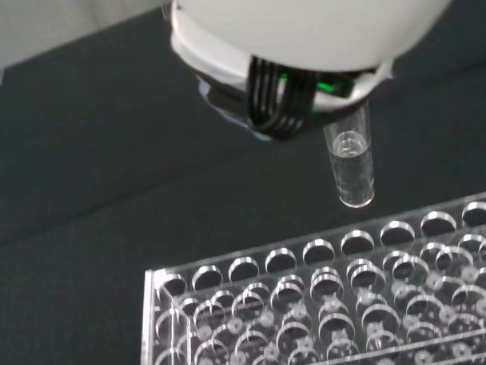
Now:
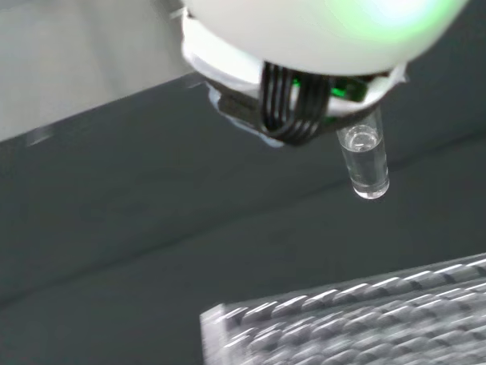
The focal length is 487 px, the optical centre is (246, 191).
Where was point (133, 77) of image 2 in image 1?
[95, 15]
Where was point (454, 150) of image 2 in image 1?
[453, 84]
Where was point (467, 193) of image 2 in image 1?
[466, 131]
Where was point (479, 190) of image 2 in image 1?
[480, 127]
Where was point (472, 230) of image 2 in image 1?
[472, 172]
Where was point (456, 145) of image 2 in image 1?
[455, 78]
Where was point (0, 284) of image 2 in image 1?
out of view
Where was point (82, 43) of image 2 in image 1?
out of view
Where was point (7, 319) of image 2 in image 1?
out of view
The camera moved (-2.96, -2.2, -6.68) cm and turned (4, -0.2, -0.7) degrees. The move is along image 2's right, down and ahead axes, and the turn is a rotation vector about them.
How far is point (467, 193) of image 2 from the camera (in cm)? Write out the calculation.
Match in image 1: (466, 131)
Lens distortion: small
With the camera's turn undone = (466, 131) rotated by (-4, 0.2, 0.7) degrees = (467, 168)
Parallax in y = 168 - 193 = -25 px
Pixels from centre = 168 - 191 = -23 px
Depth = (focal length × move down - pixels from centre × move ahead) / parallax = (487 × (-2.2) - (-23) × (-6.68)) / (-25) = (-1071.4 - 153.64) / (-25) = -1225.04 / (-25) = 49.0 cm
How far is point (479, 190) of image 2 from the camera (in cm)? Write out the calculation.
Match in image 1: (480, 127)
Lens distortion: small
With the camera's turn undone = (480, 127) rotated by (-4, 0.2, 0.7) degrees = (481, 164)
Parallax in y = 164 - 190 = -26 px
Pixels from centre = 164 - 191 = -27 px
Depth = (focal length × move down - pixels from centre × move ahead) / parallax = (487 × (-2.2) - (-27) × (-6.68)) / (-26) = (-1071.4 - 180.36) / (-26) = -1251.76 / (-26) = 48.1 cm
